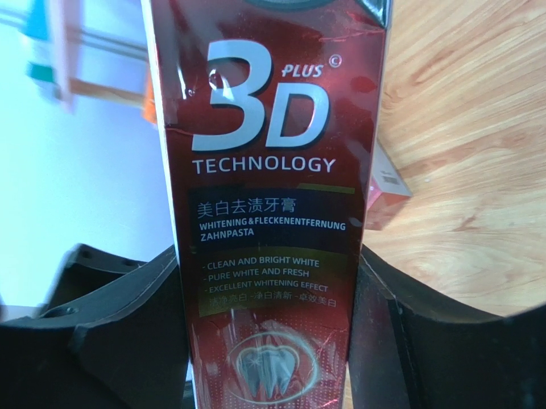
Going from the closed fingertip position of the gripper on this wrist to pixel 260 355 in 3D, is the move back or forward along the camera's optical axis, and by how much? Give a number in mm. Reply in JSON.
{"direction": "back", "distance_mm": 28}

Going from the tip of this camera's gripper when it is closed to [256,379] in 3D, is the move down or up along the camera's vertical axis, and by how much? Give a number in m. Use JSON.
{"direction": "down", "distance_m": 0.044}

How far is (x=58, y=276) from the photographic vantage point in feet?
0.85

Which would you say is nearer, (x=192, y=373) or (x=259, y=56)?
(x=259, y=56)

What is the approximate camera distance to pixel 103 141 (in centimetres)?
81.3

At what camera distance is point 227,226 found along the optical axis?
0.340 ft

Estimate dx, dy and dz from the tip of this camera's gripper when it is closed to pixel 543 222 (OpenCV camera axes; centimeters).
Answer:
(18.9, -0.4, 10.3)

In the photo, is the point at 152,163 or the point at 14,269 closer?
the point at 14,269

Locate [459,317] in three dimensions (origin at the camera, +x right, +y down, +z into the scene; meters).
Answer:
(0.034, 0.020, 0.066)

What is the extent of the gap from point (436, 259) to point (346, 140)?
273mm

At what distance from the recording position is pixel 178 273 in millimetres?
109

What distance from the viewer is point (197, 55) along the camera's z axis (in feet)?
0.28

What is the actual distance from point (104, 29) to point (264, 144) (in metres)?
0.89

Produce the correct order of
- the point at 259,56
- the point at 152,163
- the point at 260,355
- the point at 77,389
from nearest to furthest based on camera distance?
the point at 77,389 < the point at 259,56 < the point at 260,355 < the point at 152,163

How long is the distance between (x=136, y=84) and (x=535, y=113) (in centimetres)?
82.4

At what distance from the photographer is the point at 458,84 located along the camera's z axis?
1.074 feet

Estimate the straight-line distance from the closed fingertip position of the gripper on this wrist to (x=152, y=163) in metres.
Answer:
0.77

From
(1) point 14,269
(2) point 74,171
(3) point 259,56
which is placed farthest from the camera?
(2) point 74,171

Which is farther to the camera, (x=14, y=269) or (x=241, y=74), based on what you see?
(x=14, y=269)

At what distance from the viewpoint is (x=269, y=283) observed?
0.11 meters

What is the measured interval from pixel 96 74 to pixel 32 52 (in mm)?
337

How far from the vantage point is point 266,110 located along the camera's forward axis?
0.300 ft

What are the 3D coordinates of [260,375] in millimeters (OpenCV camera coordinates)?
(-4, 59, 125)

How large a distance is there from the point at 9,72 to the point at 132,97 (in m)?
0.27

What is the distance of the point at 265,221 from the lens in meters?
0.10

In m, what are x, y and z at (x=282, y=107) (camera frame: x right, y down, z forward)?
(0.002, -0.024, 0.091)

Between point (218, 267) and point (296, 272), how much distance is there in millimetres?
23
